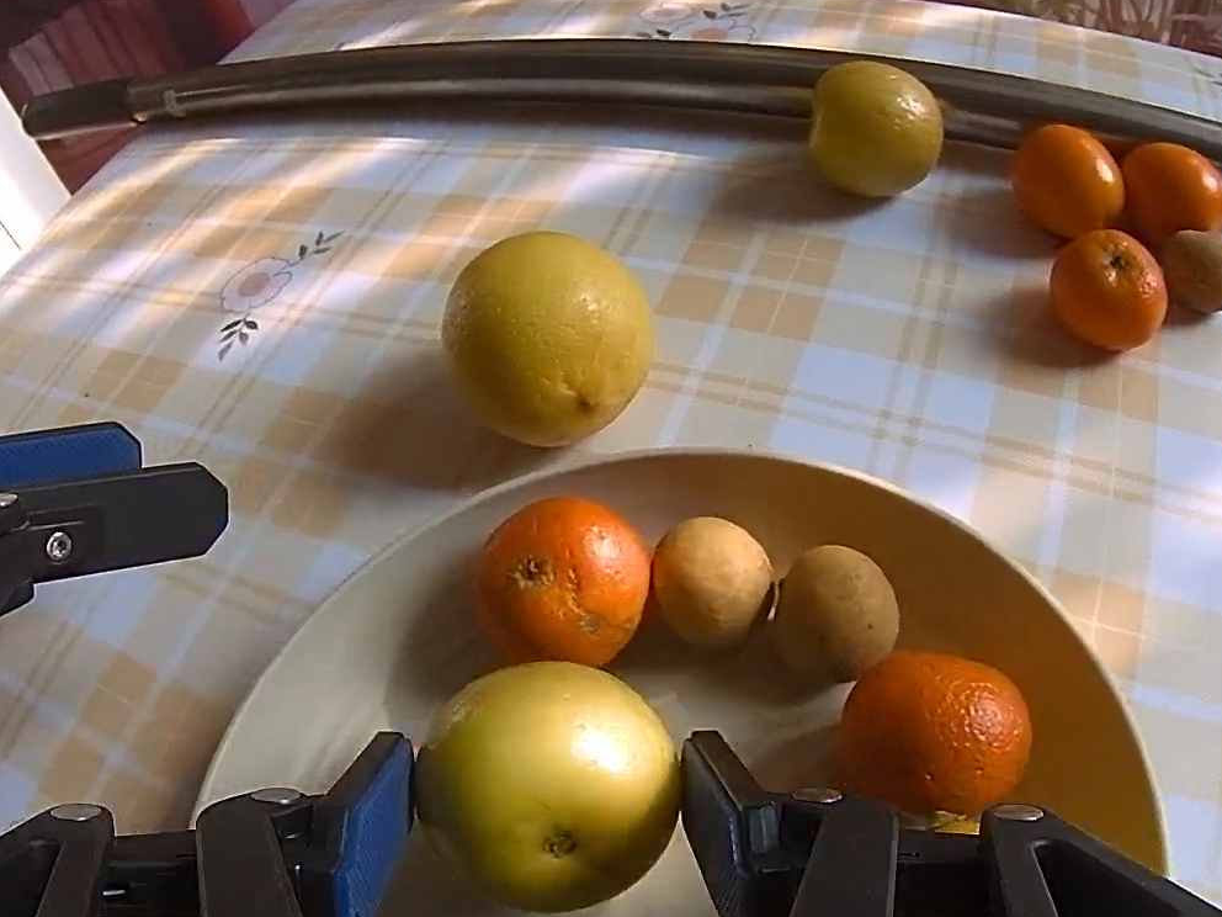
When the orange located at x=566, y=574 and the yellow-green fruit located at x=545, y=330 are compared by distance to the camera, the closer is the orange.
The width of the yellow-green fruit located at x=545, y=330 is 5cm.
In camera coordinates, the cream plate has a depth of 22cm.
